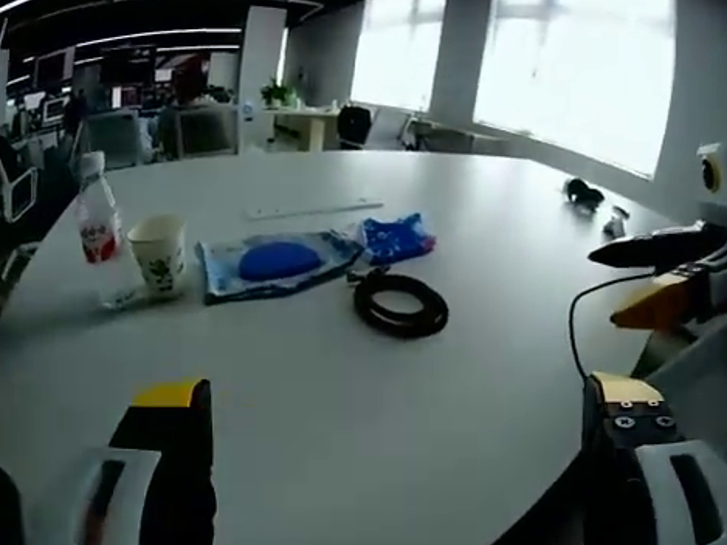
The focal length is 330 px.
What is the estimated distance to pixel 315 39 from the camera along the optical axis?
487.1cm

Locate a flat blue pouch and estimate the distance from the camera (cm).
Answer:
(278, 263), 41.7 cm

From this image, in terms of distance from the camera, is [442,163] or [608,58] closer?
[442,163]

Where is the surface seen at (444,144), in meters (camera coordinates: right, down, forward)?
(0.721, -1.146, 2.732)

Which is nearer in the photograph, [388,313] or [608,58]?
[388,313]

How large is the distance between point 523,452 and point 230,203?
0.644 metres

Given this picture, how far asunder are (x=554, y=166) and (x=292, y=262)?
247.6cm

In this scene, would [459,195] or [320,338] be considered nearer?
[320,338]

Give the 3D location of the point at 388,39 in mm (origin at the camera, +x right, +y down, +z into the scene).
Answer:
(278, -3007, 3464)

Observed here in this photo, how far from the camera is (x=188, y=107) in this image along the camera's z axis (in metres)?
1.586

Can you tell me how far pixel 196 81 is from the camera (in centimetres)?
155.5

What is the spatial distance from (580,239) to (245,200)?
77.9 cm

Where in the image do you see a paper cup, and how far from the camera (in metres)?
(158, 256), 0.307 metres

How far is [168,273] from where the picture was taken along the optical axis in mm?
325

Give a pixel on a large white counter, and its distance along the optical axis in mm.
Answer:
(324, 420), 245 mm

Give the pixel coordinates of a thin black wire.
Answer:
[574,321]

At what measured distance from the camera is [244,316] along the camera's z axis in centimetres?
34.3

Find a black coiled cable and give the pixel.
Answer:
[400,305]

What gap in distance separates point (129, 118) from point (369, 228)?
1.923 meters

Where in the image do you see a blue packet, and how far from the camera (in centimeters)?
(400,236), 52.4 centimeters

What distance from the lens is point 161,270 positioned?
31.8 cm

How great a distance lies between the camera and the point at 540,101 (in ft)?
7.028

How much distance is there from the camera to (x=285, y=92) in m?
3.243
